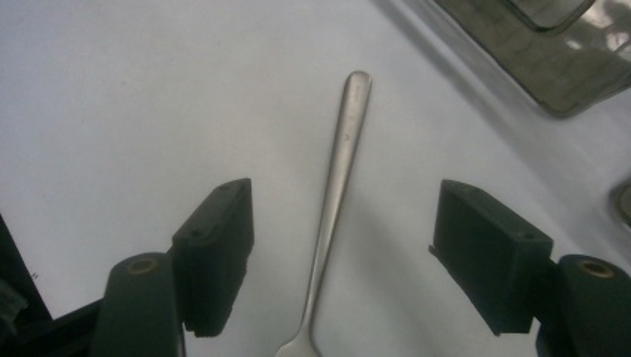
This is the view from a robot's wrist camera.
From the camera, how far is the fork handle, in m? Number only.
0.159

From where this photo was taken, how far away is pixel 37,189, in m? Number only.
0.169

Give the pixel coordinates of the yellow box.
Not in frame

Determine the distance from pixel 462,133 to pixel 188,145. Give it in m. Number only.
0.138

